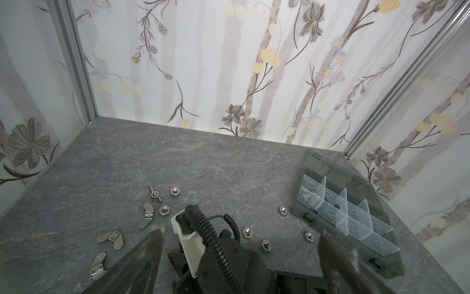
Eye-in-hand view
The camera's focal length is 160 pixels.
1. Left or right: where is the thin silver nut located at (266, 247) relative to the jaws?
right
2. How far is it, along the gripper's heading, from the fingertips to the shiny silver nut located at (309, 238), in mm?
233
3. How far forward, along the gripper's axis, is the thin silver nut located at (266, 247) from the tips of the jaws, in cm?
19
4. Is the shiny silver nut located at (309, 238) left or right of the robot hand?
right
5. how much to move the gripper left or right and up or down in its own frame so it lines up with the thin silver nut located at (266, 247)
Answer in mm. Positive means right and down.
[68, 301]
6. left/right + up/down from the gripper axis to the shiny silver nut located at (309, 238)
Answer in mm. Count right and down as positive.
[193, 329]
